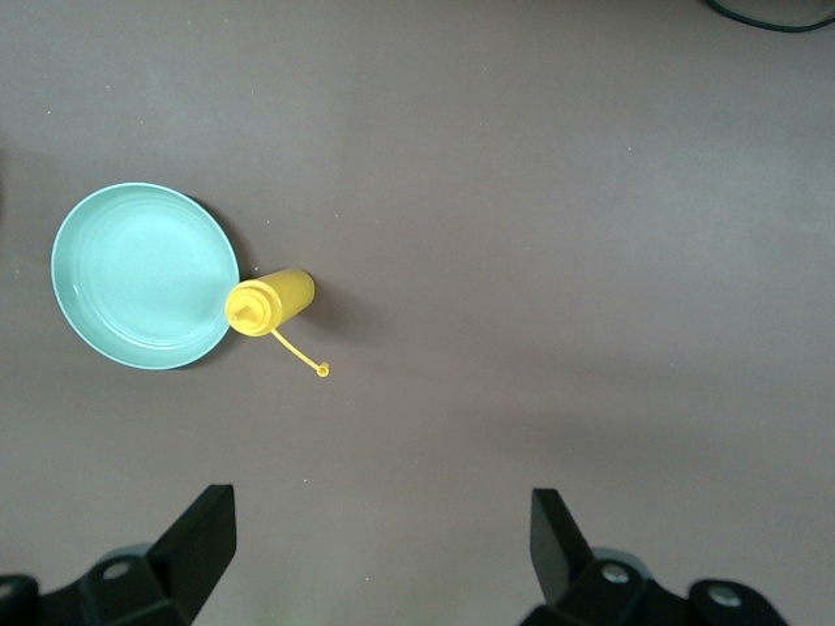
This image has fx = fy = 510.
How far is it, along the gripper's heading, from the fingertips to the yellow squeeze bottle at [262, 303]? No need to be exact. Roughly 10in.
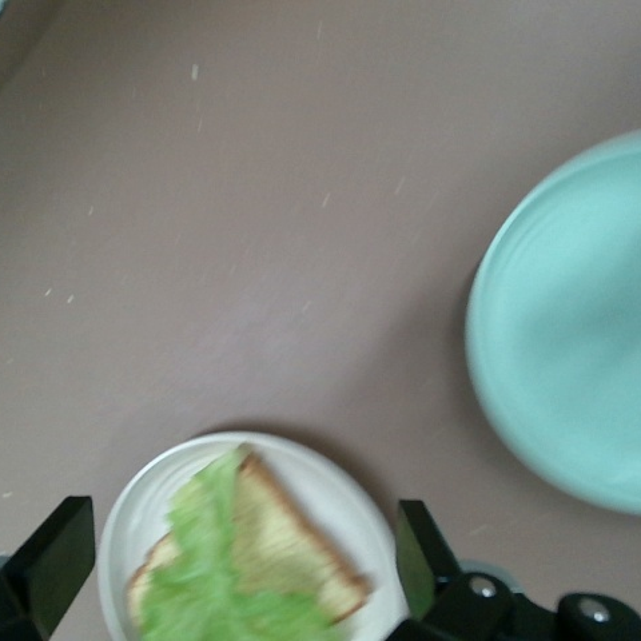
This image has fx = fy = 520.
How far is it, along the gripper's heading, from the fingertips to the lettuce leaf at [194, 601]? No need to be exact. Roughly 5in.
